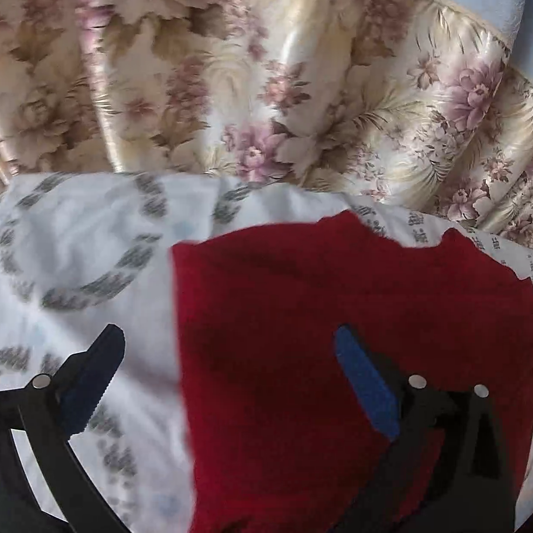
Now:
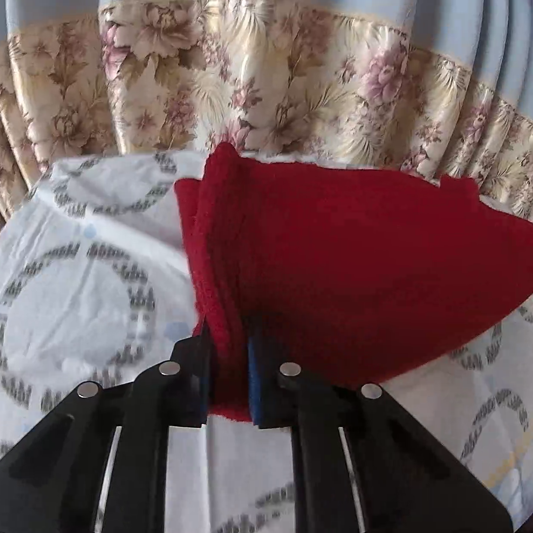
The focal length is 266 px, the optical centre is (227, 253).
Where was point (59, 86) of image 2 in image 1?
[26, 64]
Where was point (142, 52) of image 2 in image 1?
[133, 14]
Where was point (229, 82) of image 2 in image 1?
[263, 63]
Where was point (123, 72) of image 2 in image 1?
[106, 42]
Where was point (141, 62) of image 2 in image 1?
[131, 27]
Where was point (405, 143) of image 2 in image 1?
[464, 168]
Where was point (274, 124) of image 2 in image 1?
[319, 129]
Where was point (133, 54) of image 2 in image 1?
[120, 16]
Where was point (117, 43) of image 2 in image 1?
[96, 2]
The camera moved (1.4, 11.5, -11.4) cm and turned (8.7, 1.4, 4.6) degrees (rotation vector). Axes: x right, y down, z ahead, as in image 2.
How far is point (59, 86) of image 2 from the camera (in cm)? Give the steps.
Match in image 1: (26, 64)
Lens distortion: too large to triangulate
Depth ≈ 36.8 cm
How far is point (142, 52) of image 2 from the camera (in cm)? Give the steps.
Match in image 1: (133, 14)
Lens distortion: too large to triangulate
Depth ≈ 34.9 cm
